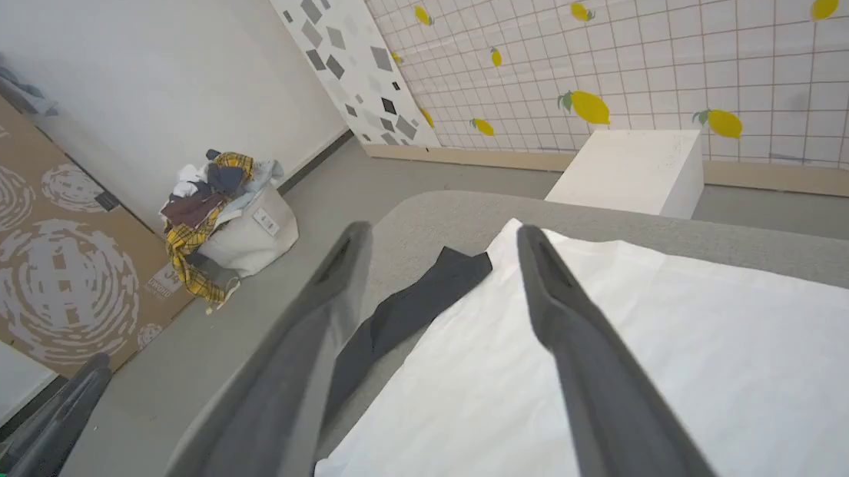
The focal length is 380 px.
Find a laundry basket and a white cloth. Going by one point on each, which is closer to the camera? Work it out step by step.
Laundry basket: pixel (252, 240), depth ≈ 140.1 cm
White cloth: pixel (781, 356), depth ≈ 22.0 cm
Comparison: 22.0 < 140.1
Closer: white cloth
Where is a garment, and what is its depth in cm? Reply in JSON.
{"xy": [409, 309], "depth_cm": 39.3}
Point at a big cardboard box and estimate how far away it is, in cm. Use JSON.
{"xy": [58, 276], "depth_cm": 123.4}
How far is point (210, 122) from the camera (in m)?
1.644
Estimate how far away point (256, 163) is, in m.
1.446
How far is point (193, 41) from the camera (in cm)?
154.2
